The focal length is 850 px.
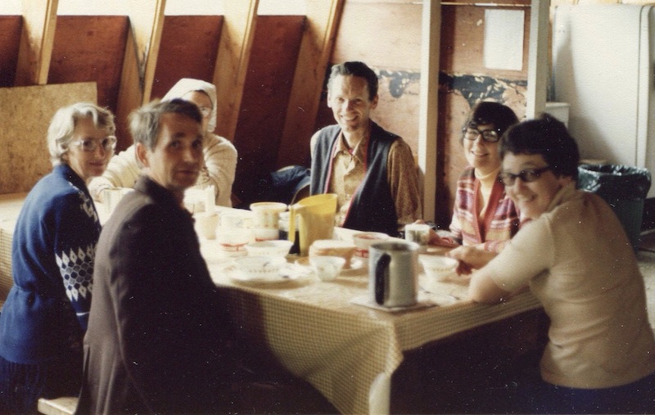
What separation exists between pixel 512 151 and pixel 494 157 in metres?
0.74

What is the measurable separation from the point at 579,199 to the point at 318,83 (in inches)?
155

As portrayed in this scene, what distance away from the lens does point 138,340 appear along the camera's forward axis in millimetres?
2098

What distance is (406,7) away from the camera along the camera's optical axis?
17.8 feet

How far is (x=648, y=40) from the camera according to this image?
591 cm

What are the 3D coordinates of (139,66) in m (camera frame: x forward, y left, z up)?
(4.95, 1.10, 0.82)

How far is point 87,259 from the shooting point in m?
2.62

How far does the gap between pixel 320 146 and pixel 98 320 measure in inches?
71.7

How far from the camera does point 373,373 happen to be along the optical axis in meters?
2.20

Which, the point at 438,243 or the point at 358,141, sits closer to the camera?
the point at 438,243

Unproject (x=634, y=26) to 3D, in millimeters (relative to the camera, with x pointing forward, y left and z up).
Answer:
(5957, -2156, 1272)

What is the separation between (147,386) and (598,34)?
503 cm

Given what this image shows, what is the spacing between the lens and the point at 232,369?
2.29 meters

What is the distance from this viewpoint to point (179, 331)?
2.16m

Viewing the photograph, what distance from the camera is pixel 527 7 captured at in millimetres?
4828

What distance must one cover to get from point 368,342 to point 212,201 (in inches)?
49.9

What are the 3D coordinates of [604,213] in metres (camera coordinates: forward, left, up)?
(2.21, -0.72, -0.01)

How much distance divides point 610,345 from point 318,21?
4082 mm

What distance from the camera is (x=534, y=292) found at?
2270mm

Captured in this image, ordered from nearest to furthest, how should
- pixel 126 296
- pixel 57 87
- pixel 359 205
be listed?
pixel 126 296 < pixel 359 205 < pixel 57 87

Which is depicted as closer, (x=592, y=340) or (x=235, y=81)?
(x=592, y=340)

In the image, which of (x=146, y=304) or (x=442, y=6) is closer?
(x=146, y=304)

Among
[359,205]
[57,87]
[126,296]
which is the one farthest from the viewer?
[57,87]
